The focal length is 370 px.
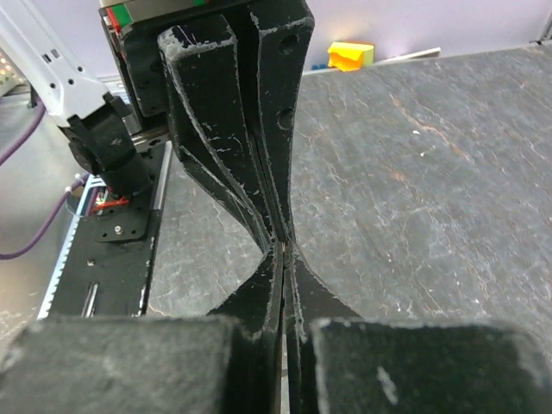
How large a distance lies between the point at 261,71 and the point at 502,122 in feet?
1.814

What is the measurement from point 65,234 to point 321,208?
35.7 centimetres

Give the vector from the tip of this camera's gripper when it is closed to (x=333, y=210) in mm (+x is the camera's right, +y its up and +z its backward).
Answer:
(73, 12, -343)

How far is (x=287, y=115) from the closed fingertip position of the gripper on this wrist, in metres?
0.054

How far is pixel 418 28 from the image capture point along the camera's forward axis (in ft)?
2.306

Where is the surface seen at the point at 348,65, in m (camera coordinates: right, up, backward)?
(0.137, 0.267, -0.697)

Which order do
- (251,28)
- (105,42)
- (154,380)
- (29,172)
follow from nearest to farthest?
(154,380) < (251,28) < (29,172) < (105,42)

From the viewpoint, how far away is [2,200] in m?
0.583

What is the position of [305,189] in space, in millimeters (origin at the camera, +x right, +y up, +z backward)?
(42, 25, -520)

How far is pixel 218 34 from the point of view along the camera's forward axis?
0.112m

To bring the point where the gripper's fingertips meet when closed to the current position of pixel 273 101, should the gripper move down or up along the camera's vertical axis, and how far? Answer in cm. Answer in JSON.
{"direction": "up", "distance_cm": 5.7}

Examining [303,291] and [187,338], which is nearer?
[187,338]

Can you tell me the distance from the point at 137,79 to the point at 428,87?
1.972 feet

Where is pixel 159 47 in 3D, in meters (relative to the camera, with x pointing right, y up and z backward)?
(-0.036, 0.050, -0.117)

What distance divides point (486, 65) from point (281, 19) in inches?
26.11

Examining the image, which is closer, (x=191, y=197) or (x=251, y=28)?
(x=251, y=28)

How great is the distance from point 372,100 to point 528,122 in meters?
0.236

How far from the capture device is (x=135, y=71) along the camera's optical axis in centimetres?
12.3

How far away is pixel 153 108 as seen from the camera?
0.148 m

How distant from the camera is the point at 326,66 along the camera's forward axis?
75.9 cm

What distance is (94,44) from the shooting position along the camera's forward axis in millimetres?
711

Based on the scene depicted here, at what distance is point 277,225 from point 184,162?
0.063 metres

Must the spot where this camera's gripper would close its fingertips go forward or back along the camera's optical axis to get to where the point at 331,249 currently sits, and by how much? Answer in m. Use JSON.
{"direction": "forward", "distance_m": 0.307}

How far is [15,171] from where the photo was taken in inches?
24.51

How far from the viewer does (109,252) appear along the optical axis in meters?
0.494

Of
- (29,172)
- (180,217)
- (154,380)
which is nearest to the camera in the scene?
(154,380)

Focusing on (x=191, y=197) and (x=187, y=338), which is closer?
(x=187, y=338)
